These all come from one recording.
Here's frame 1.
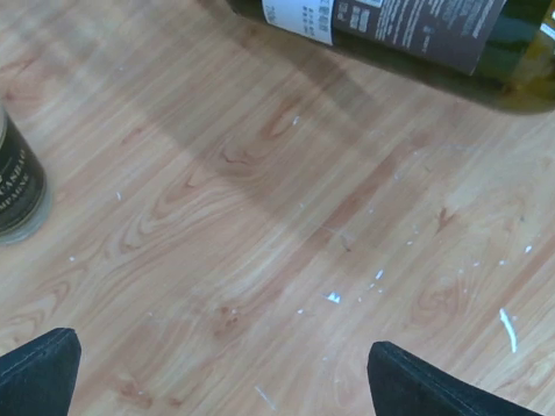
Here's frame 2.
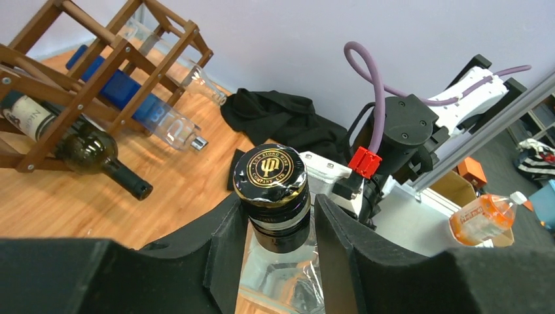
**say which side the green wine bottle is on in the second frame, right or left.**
left

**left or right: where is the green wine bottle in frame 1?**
right

